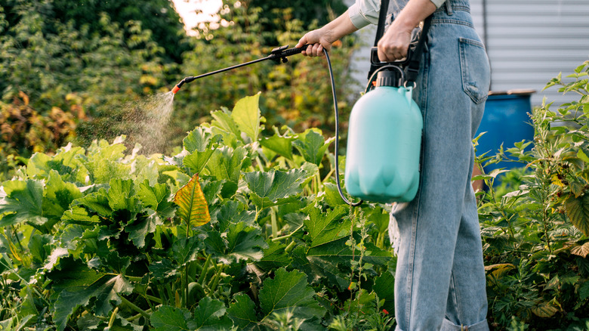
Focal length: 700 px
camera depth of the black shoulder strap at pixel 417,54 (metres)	1.66
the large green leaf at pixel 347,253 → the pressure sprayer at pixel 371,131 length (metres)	0.51
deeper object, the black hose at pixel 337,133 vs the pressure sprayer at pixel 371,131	black hose
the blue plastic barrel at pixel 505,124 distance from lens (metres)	3.59
